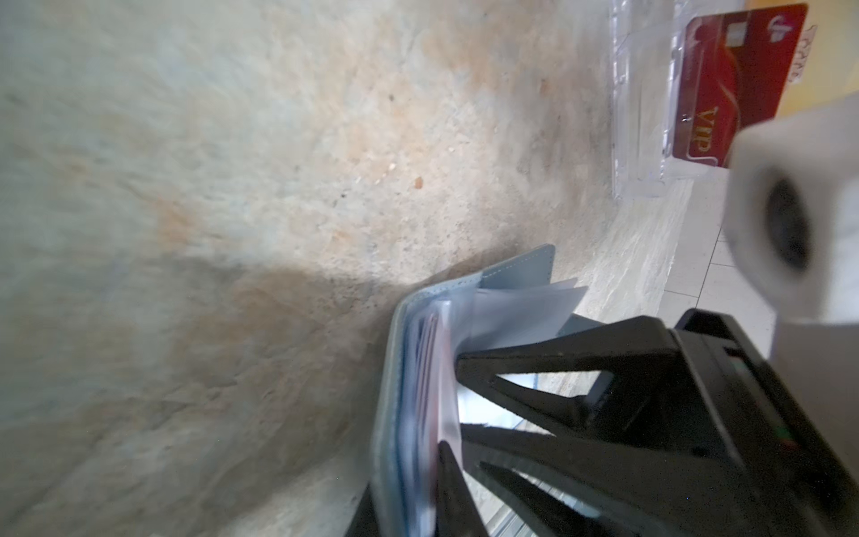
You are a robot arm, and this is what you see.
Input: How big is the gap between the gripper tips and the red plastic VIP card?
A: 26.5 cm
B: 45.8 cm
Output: A
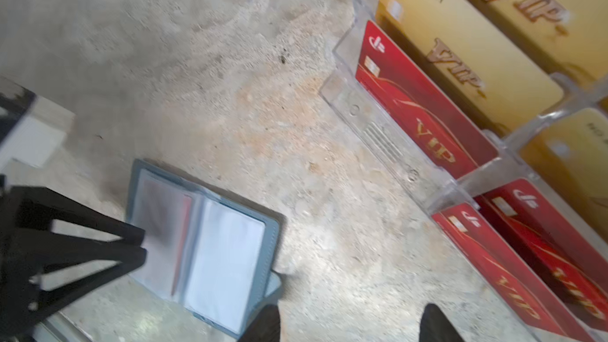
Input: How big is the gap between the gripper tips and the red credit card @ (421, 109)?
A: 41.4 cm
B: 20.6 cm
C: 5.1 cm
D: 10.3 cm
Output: D
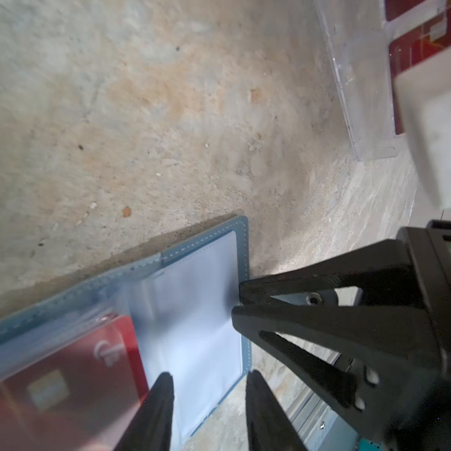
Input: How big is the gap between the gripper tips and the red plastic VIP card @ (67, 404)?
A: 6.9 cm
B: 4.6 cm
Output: B
